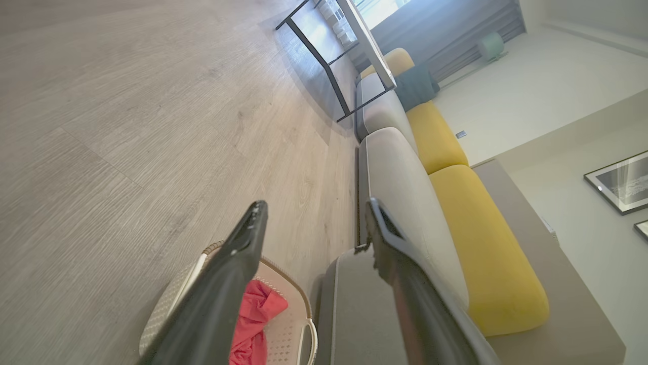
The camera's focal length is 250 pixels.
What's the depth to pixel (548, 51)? about 2.837 meters
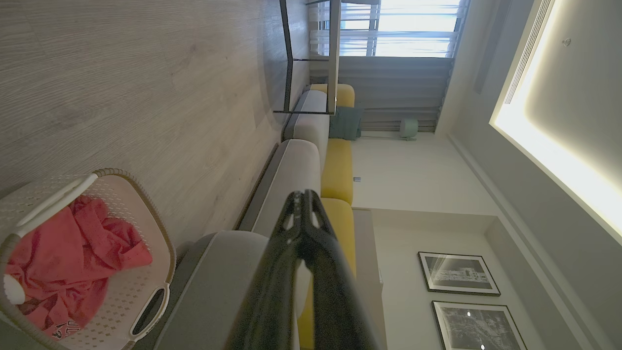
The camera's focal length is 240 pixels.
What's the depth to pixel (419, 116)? about 4.104 meters
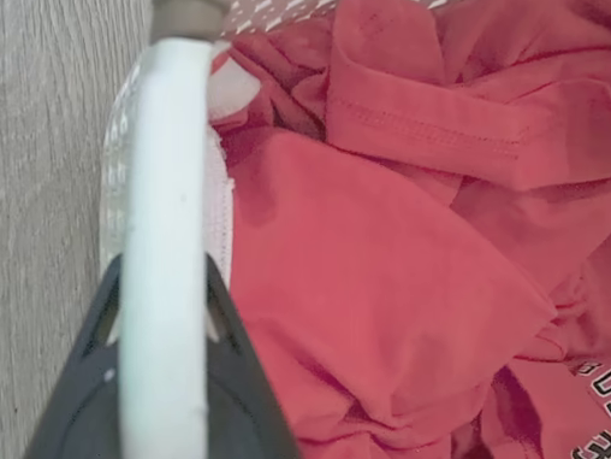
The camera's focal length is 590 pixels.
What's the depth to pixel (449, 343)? about 0.213 meters
